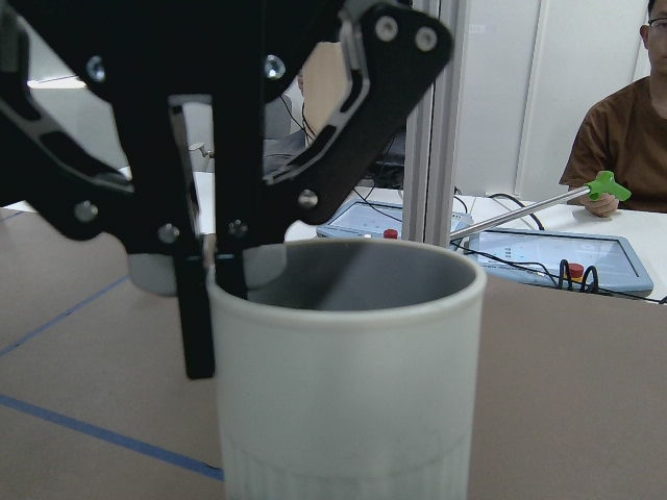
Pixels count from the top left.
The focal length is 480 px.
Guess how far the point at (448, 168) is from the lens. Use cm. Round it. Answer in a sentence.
Looking through the camera, the point at (448, 168) is about 60 cm away.

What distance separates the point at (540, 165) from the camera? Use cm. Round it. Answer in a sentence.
Relative to the camera, the point at (540, 165) sits at a depth of 238 cm.

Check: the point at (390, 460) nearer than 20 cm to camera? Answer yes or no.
yes

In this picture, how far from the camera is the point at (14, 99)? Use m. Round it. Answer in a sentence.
In camera coordinates, the point at (14, 99) has a depth of 0.12 m.

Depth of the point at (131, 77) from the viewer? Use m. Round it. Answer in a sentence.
Relative to the camera, the point at (131, 77) sits at a depth of 0.12 m.

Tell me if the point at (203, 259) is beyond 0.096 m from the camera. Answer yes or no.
yes

